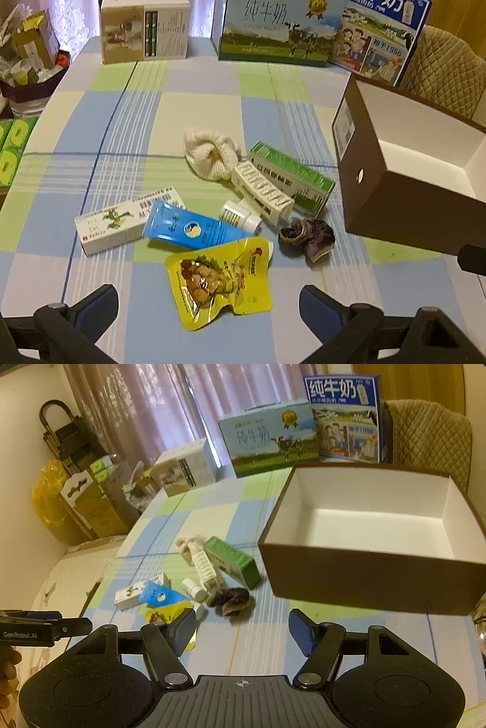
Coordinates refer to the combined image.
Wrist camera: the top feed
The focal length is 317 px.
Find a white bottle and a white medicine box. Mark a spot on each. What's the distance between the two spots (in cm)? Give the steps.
White bottle: at (241, 216), depth ~ 36.1 cm
White medicine box: at (119, 225), depth ~ 33.4 cm
Gap across the image ~ 13.5 cm
Depth gap = 36.1 - 33.4 = 2.7 cm
Distance = sqrt(gap across the image**2 + depth gap**2) = sqrt(13.5**2 + 2.7**2) = 13.8 cm
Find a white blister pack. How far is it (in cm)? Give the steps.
Location: (262, 191)
Edge pixels: (232, 172), (286, 219)
Apparent size = sqrt((286 - 232)**2 + (219 - 172)**2) = 72 px
Actual size ~ 8.7 cm
Depth = focal length * actual size / apparent size = 317 * 8.7 / 72 = 38.3 cm
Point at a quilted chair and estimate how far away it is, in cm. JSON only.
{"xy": [446, 68], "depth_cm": 69.0}
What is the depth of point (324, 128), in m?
0.530
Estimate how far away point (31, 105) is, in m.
0.980
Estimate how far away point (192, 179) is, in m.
0.424
